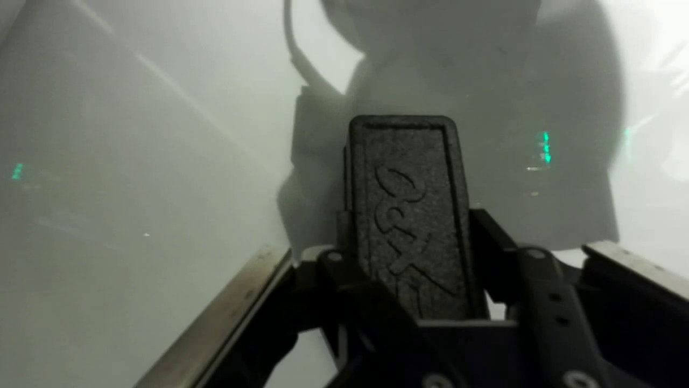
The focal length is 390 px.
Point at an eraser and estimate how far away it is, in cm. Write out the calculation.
Pixel: (408, 162)
Opposite edges: (351, 228), (468, 209)
Apparent size = sqrt((468 - 351)^2 + (228 - 209)^2) = 119 px
True size ≈ 4.7 cm
Distance from the camera = focal length * true size / apparent size = 390 * 4.7 / 119 = 15.4 cm
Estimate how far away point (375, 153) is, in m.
0.17
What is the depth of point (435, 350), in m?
0.08
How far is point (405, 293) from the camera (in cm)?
13.9
